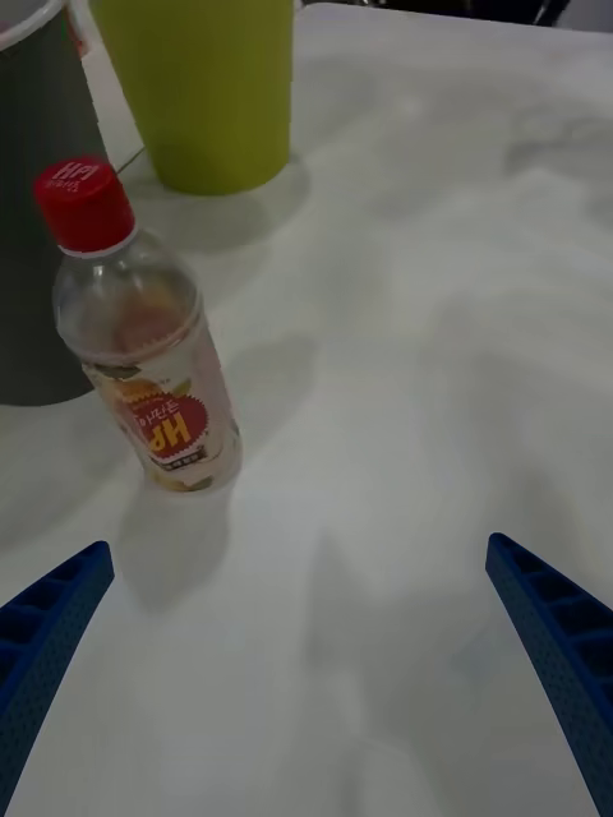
Of the plastic bottle and the red cap at pixel 86,202, the more compact one in real life is the red cap.
from the camera's view, the plastic bottle is, relative to the gray bin at pixel 45,97, on the right.
In this shot, the vertical image direction of the plastic bottle with respect to the gray bin at pixel 45,97 is down.
Vertical direction in the photo, the red cap at pixel 86,202 to the plastic bottle: down.
